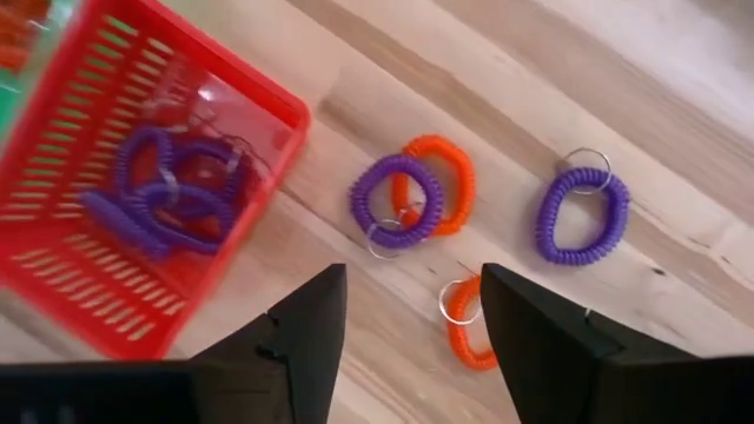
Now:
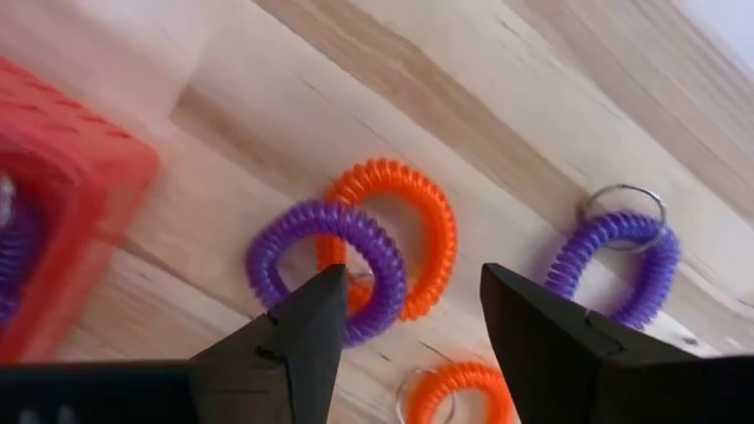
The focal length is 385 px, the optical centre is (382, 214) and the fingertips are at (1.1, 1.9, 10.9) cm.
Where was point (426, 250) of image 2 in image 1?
[457, 191]
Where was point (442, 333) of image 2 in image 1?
[468, 253]
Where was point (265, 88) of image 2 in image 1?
[367, 99]
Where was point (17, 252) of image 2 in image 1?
[234, 187]
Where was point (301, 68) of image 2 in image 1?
[387, 88]
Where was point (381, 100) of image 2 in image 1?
[430, 104]
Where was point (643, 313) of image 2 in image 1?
[611, 239]
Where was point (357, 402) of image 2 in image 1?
[413, 305]
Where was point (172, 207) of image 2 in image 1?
[309, 164]
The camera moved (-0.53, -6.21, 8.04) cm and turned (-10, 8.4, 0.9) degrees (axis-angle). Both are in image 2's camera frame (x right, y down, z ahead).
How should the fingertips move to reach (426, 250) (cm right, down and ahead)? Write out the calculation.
Same point in image 1: (457, 191)
Lens distortion: small
Corrected for the turn = (457, 191) rotated by (10, -8.4, -0.9) degrees = (400, 122)
Shift in y = 122 - 250 = -128 px
Pixels from centre = 122 - 214 = -92 px
Depth = (focal length · move down - pixels from centre · move ahead) / shift = (385 · (-6.21) - (-92) · 8.04) / (-128) = (-2390.85 - (-739.68)) / (-128) = -1651.17 / (-128) = 12.9 cm
Right of the camera = (x - centre x) · depth / focal length = (426 - 382) · 12.9 / 385 = 1.5 cm
Down from the camera = (y - centre y) · depth / focal length = (250 - 214) · 12.9 / 385 = 1.2 cm
From the fingertips = (right, down, depth) - fingertips = (1.5, 1.2, 12.9) - (1.1, 1.9, 10.9) = (0.4, -0.7, 2.0) cm
Between the fingers? no
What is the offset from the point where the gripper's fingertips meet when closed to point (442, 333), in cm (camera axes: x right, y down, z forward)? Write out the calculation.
Same point in image 1: (468, 253)
Lens distortion: small
Corrected for the turn = (468, 253) rotated by (10, -8.4, -0.9) degrees = (410, 185)
Shift in y = 185 - 333 = -148 px
Pixels from centre = 185 - 214 = -29 px
Depth = (focal length · move down - pixels from centre · move ahead) / shift = (385 · (-6.21) - (-29) · 8.04) / (-148) = (-2390.85 - (-233.16)) / (-148) = -2157.69 / (-148) = 14.6 cm
Right of the camera = (x - centre x) · depth / focal length = (442 - 382) · 14.6 / 385 = 2.3 cm
Down from the camera = (y - centre y) · depth / focal length = (333 - 214) · 14.6 / 385 = 4.5 cm
From the fingertips = (right, down, depth) - fingertips = (2.3, 4.5, 14.6) - (1.1, 1.9, 10.9) = (1.2, 2.6, 3.7) cm
Between the fingers? no
